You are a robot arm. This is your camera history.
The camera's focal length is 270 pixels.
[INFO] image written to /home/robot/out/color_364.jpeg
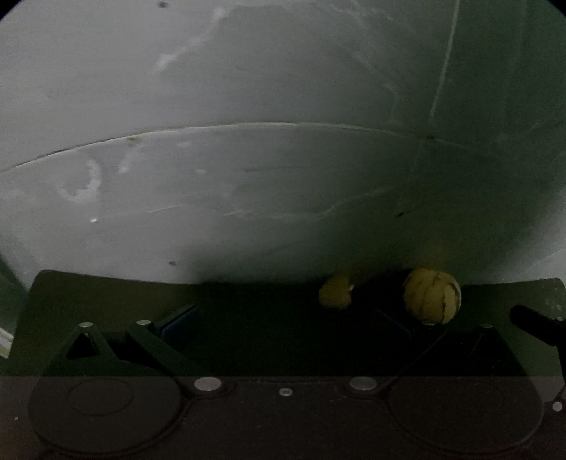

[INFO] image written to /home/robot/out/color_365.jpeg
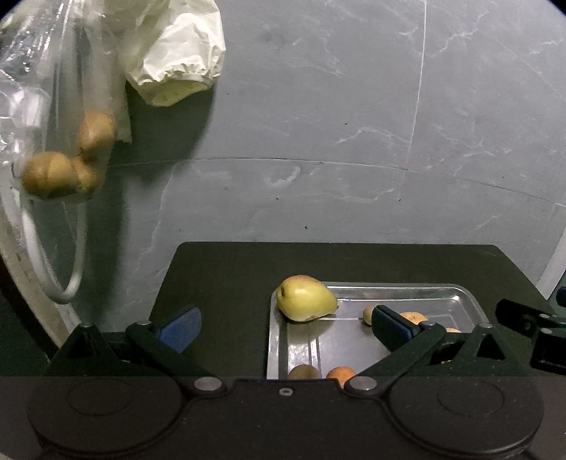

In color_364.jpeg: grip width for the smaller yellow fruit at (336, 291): 2.1 centimeters
